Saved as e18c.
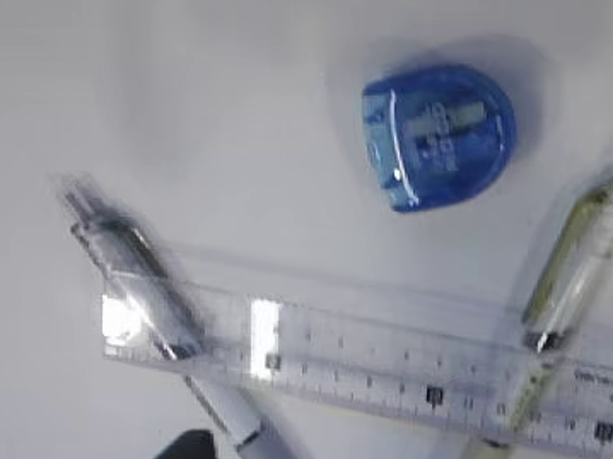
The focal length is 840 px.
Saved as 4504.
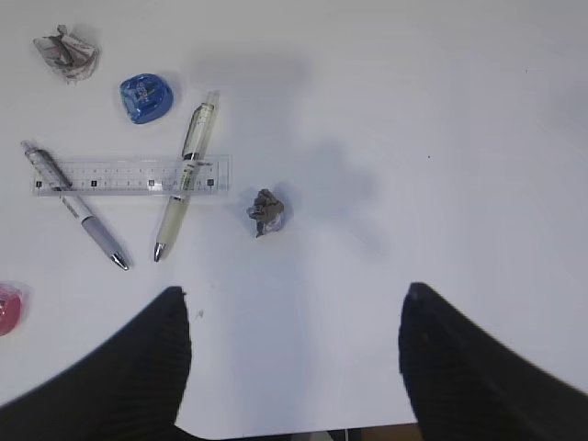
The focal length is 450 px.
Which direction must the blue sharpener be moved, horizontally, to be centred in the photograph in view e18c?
Left
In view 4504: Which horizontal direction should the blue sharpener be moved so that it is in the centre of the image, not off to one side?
Right
